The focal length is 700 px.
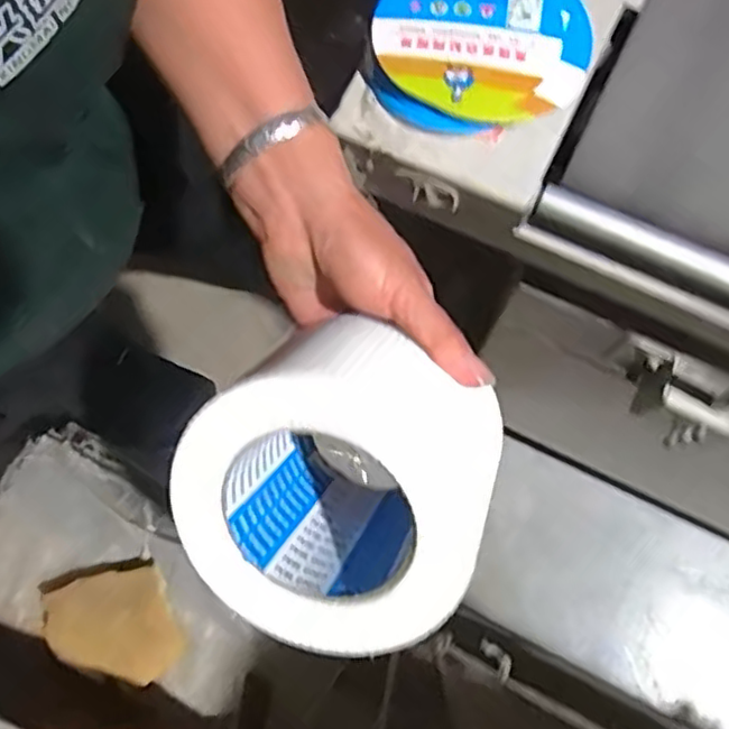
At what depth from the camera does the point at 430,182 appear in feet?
1.391

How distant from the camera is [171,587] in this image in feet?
1.565

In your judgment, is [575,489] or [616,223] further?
[575,489]

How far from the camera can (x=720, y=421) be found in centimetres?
49.3

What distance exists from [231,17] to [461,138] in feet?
0.508

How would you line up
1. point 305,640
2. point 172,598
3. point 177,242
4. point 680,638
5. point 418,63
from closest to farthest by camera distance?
point 305,640, point 418,63, point 172,598, point 177,242, point 680,638

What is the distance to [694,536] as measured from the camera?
1057 mm

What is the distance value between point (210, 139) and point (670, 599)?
1.003 metres

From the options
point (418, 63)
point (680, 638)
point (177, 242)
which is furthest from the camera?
point (680, 638)

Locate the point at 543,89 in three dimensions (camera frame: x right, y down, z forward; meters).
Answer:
(0.103, -0.160, 0.399)

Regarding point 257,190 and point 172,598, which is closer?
point 257,190

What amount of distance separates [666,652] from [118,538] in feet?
2.900

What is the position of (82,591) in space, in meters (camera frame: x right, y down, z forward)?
(-0.179, 0.143, 0.453)

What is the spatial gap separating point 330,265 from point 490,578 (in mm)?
885

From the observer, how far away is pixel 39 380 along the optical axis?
57.4cm

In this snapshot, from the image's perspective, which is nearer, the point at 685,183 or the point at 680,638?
the point at 685,183

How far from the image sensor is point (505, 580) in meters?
1.099

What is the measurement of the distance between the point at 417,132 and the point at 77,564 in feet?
1.180

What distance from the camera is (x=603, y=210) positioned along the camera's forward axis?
1.312ft

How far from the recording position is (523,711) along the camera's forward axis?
1.517 ft

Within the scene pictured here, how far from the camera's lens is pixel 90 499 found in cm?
48.6

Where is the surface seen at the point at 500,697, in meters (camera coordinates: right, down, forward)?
(0.087, 0.212, 0.463)

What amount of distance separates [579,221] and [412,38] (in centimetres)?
14.6
